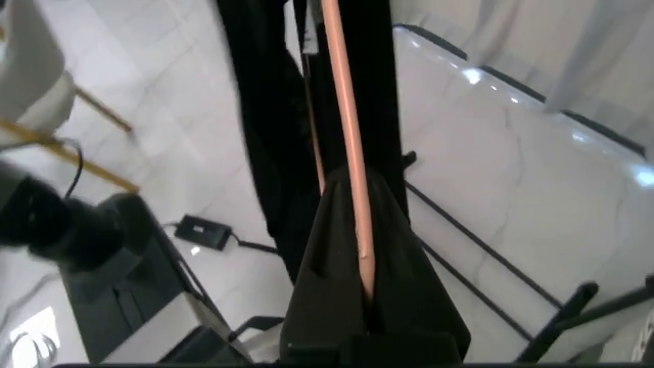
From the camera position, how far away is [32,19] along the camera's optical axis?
1.035 meters

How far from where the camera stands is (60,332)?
46.74 inches

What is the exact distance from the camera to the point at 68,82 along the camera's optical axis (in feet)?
3.891

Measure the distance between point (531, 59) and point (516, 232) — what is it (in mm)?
755

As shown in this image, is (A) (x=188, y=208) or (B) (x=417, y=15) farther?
(B) (x=417, y=15)

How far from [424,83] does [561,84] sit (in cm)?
54.9

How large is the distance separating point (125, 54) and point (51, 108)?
1.177 metres

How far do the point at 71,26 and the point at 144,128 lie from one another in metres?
1.452

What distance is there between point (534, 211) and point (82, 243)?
4.264 feet

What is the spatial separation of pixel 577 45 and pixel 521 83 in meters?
0.284

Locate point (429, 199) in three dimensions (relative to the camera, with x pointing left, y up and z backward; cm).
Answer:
(-40.3, -5.4, -124.0)

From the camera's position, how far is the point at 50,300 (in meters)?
1.259

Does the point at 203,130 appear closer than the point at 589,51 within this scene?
No

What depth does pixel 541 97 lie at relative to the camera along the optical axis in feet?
4.540

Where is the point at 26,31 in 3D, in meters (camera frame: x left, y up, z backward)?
(0.919, 0.481, -1.016)

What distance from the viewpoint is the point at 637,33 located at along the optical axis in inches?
40.84

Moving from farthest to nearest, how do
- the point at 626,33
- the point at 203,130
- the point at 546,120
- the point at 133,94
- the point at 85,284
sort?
the point at 133,94 > the point at 203,130 > the point at 546,120 > the point at 626,33 > the point at 85,284

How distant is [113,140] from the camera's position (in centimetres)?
167.1

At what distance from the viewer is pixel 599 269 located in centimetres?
103.2

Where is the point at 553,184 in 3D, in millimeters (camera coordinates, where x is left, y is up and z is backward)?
(-855, 4, -1205)

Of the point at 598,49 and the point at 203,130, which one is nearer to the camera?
the point at 598,49

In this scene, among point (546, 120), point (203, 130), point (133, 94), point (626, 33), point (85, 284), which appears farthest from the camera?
point (133, 94)

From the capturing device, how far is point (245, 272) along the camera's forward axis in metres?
1.200
